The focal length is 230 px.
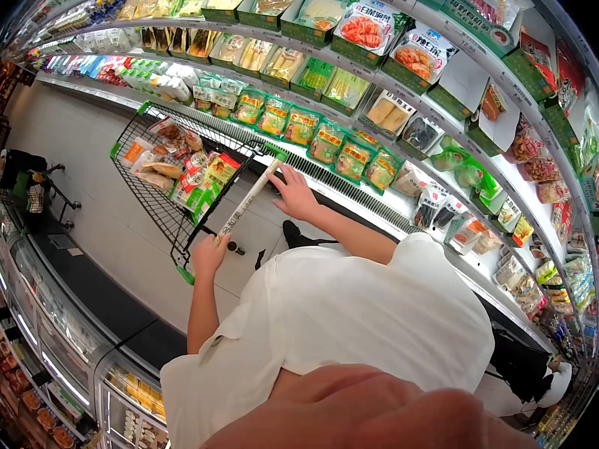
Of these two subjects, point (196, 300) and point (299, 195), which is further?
point (299, 195)

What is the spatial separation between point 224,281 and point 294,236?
0.641m

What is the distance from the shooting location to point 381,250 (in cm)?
60.6

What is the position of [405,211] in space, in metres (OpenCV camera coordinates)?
(0.602, -0.080, 1.215)

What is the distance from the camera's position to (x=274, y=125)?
1.145 metres

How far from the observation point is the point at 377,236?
2.000ft

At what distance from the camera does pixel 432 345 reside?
186mm

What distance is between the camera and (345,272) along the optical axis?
35.2 centimetres

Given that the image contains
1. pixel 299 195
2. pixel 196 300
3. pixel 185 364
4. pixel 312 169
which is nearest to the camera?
pixel 185 364

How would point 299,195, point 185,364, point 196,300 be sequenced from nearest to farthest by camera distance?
point 185,364 < point 196,300 < point 299,195

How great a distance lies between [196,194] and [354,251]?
0.944 metres

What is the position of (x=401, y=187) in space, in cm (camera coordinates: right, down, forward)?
(55.3, -20.5, 116.6)

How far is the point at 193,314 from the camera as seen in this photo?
51.6 cm

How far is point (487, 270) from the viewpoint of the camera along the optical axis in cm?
128.5

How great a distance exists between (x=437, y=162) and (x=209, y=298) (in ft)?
3.102

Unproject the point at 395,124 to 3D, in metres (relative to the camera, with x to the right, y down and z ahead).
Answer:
(0.360, -0.377, 0.758)

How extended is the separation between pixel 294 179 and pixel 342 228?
8.03 inches

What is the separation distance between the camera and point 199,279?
60.2 centimetres

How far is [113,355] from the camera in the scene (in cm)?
81.7

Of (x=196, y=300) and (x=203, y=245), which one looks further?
(x=203, y=245)

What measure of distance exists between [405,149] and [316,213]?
0.491 m

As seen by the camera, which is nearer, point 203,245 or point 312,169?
point 203,245

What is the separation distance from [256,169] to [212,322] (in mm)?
924
